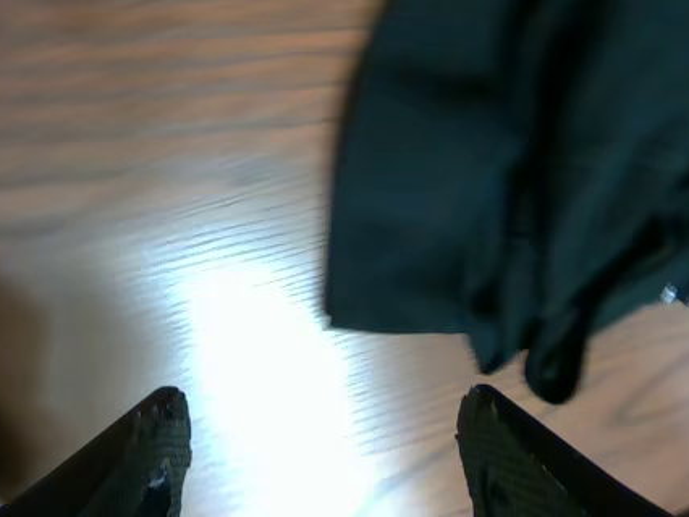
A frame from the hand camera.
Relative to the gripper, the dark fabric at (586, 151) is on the right.
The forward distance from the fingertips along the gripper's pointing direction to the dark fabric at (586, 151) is 14.9 centimetres.
